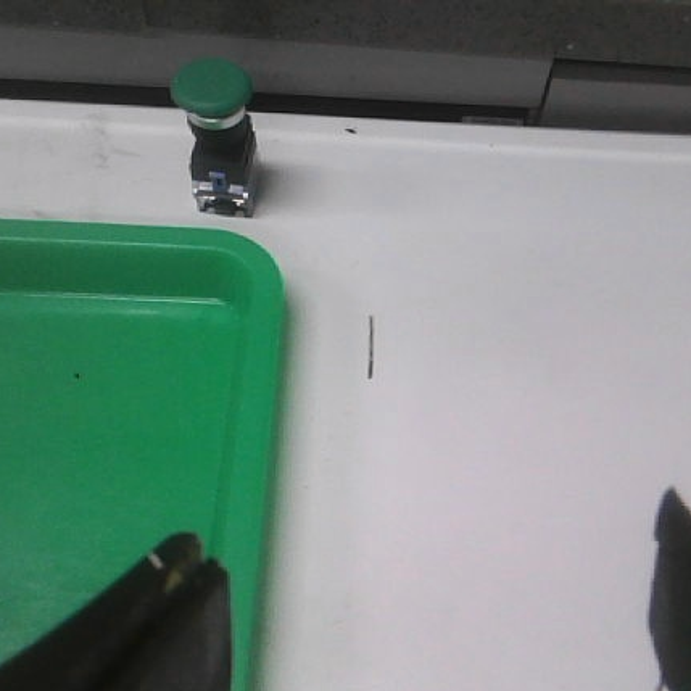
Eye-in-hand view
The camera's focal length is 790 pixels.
Prompt: tcp to the green tray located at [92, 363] along the approach axis, how far
Answer in a sentence.
Response: The gripper's remaining advance to be level with the green tray is 25.3 cm.

Prompt: From the fingertips, how would one move along the gripper's axes to arrive at the green button? Answer in a sentence.
Response: The three-part move needed to put the fingertips on the green button is 10.4 cm to the left, 6.3 cm up and 30.2 cm forward.

Prompt: Estimate how far the green tray sits to the left or right of the gripper tips. Answer in a sentence.
Response: Lining my fingers up with the green tray takes a sideways move of 15.9 cm to the left.

